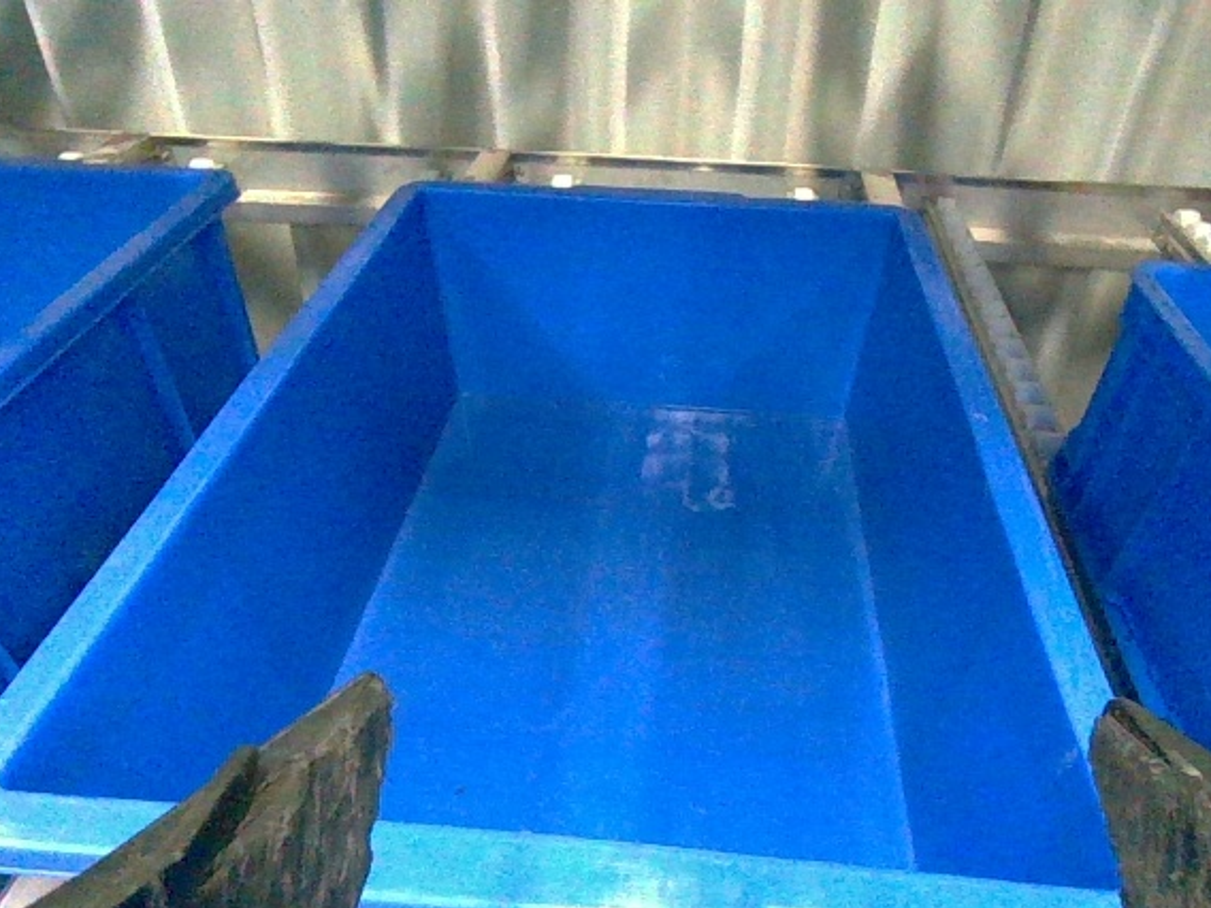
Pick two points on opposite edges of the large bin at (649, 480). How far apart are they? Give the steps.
Real size ~ 34.6 cm
Opposite edges: (96, 578), (1084, 628)
Size in the image = sqrt((1084 - 96)**2 + (628 - 578)**2) = 989 px
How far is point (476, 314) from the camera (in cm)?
67.2
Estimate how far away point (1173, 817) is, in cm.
8.4
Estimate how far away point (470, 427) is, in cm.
67.9
